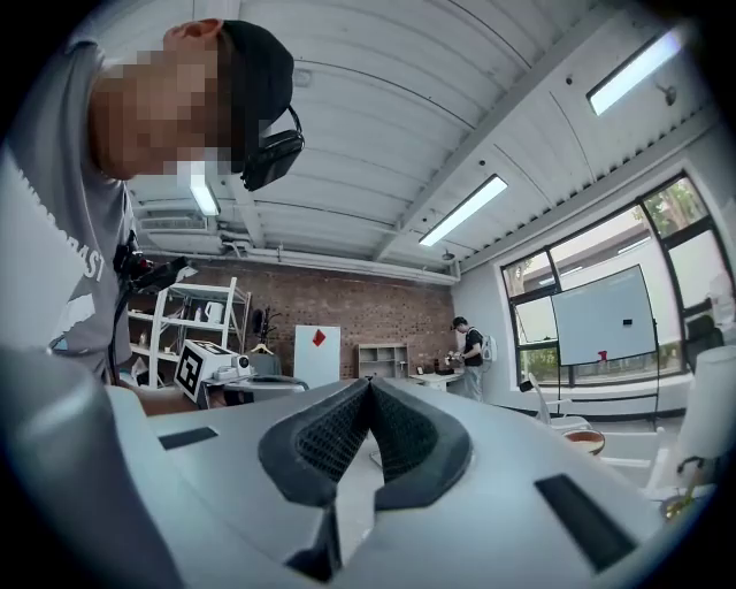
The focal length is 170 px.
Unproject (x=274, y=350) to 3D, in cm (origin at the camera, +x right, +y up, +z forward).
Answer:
(-138.1, -80.9, 229.9)

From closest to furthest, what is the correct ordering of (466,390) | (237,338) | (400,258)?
(237,338)
(466,390)
(400,258)

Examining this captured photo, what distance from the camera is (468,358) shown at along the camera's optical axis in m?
2.363

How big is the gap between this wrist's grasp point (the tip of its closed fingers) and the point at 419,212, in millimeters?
2082

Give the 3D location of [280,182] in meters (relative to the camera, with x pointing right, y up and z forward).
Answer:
(-0.964, 1.228, 1.575)

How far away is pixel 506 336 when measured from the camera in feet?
8.231

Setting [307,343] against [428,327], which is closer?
[307,343]

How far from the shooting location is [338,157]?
53.85 inches

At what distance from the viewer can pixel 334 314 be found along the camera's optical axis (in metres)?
2.758

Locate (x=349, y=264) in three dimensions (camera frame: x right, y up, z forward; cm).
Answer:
(-30.4, 48.1, 264.6)

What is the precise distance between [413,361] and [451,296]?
5.796 ft

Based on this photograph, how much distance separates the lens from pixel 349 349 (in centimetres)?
269.9

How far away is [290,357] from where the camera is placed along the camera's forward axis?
2355mm

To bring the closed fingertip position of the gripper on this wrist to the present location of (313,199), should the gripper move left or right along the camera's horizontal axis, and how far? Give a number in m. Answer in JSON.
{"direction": "left", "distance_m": 0.652}

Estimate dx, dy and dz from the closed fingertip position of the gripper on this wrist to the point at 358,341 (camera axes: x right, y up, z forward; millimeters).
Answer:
(-164, -702, 2680)

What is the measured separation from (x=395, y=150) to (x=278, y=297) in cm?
244.5

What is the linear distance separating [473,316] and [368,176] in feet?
10.276

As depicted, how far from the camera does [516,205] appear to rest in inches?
69.49

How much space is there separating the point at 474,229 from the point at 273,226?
10.024 feet

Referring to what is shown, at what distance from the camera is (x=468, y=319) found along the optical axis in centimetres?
328.6

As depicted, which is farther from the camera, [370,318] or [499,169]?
[370,318]

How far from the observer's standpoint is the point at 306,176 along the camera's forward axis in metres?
1.551

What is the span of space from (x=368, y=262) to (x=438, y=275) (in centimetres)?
141.7

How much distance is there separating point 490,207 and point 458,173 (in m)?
1.016

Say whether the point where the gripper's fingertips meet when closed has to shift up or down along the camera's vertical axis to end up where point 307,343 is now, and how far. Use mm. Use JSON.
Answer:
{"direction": "down", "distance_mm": 508}

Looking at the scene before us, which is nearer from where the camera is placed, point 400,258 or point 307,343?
point 307,343

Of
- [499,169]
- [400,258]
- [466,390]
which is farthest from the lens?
[400,258]
